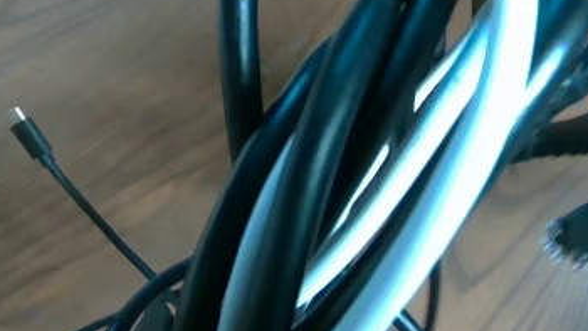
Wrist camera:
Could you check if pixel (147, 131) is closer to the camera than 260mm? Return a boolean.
False

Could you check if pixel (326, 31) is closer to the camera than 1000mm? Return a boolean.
True

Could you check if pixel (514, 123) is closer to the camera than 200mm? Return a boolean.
True

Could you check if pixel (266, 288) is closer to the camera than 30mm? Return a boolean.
False

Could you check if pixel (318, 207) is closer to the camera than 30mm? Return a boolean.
False

